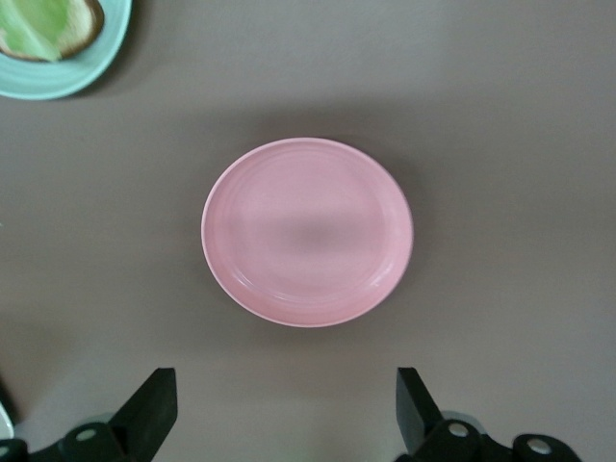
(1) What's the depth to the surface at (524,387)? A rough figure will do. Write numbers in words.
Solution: Eighteen inches.
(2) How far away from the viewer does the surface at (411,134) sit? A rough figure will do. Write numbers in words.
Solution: Thirteen inches.
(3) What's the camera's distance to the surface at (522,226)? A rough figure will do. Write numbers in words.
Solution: Fourteen inches.
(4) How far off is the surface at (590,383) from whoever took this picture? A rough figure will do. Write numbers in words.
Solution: Eighteen inches.
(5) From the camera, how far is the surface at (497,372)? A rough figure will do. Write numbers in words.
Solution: Eighteen inches.
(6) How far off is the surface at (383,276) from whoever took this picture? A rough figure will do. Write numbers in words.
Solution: Fifteen inches.
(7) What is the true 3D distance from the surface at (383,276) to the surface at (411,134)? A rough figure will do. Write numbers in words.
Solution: Six inches.
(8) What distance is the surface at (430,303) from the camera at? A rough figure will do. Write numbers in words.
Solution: Sixteen inches.
